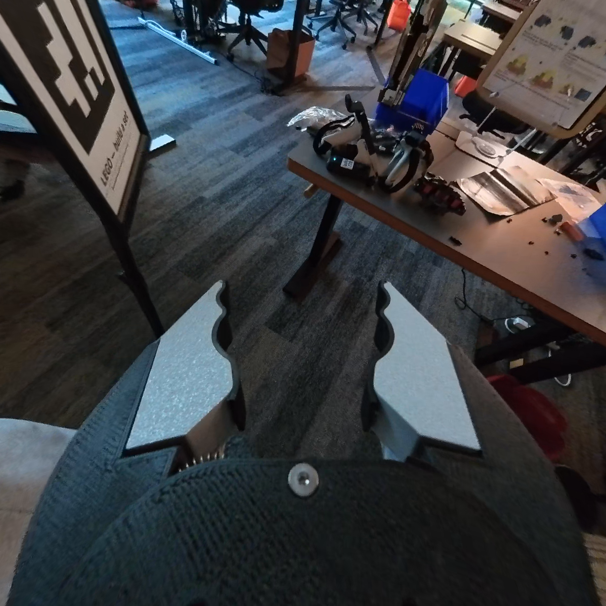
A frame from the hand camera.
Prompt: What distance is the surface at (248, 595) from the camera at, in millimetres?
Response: 37 mm

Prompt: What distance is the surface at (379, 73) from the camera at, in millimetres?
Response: 3281 mm

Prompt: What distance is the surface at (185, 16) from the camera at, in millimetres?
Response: 2479 mm

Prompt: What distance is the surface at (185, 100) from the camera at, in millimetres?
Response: 2031 mm

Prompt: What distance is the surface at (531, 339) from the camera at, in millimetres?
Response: 1087 mm

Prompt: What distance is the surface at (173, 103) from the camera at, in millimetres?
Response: 1973 mm

